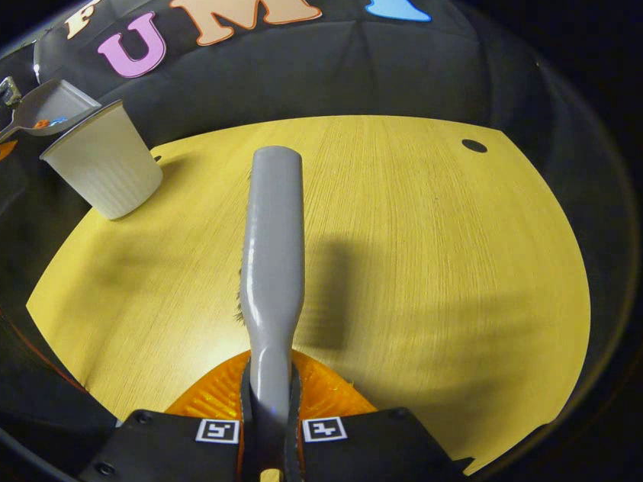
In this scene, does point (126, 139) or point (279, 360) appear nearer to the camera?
point (279, 360)

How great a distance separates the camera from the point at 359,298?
0.563ft

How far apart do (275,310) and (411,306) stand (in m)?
0.105

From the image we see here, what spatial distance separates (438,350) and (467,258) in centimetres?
8.4

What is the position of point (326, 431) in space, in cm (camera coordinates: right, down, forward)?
(0.6, 6.5, 5.6)

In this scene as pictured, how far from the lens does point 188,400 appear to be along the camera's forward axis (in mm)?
69

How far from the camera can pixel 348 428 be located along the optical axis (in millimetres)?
58

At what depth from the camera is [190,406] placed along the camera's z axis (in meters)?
0.066

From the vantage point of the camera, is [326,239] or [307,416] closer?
[307,416]

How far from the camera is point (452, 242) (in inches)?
7.45

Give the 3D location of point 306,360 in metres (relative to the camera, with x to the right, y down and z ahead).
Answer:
(-0.005, 0.065, 0.110)

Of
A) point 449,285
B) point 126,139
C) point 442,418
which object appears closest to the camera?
point 442,418

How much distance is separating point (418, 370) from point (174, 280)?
21.7cm

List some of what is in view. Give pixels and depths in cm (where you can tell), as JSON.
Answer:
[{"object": "dustpan", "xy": [48, 106]}, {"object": "yellow wooden table", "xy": [430, 278], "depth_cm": 17.2}, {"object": "bin", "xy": [105, 160], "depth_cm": 21.3}, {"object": "grey broom", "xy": [273, 233], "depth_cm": 11.2}]

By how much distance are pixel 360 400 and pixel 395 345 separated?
0.231 ft

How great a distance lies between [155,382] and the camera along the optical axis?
0.439ft

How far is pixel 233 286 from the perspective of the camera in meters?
0.189

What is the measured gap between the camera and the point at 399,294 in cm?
16.9
